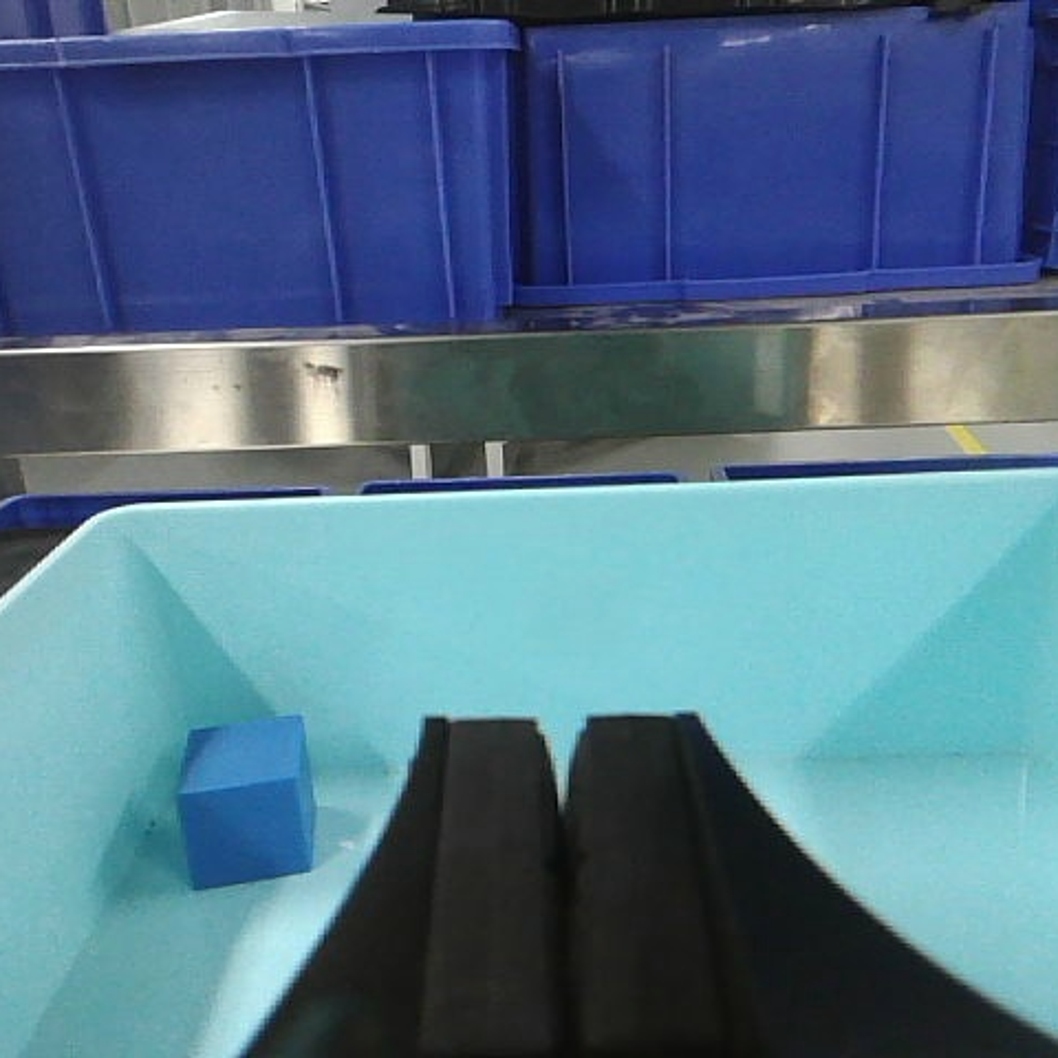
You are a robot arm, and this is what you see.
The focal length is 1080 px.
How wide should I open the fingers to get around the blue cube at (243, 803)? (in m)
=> 0.04 meters
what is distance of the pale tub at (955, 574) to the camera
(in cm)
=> 35 centimeters
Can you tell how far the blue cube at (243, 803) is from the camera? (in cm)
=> 32 centimeters
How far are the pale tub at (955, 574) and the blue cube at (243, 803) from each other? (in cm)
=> 23 centimeters
